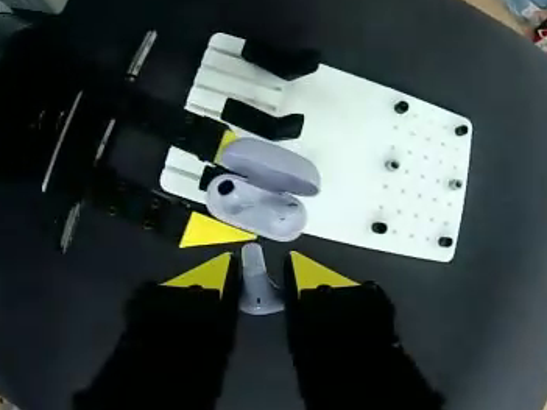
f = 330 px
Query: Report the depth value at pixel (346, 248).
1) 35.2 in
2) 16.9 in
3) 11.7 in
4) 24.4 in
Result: 3
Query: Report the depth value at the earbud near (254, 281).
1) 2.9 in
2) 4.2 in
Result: 2
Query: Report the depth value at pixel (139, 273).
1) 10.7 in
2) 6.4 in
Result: 1
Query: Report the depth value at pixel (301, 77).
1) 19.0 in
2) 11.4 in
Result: 2
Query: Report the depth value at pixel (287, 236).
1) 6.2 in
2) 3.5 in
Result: 1
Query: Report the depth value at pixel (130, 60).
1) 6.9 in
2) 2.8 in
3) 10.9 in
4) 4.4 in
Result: 3
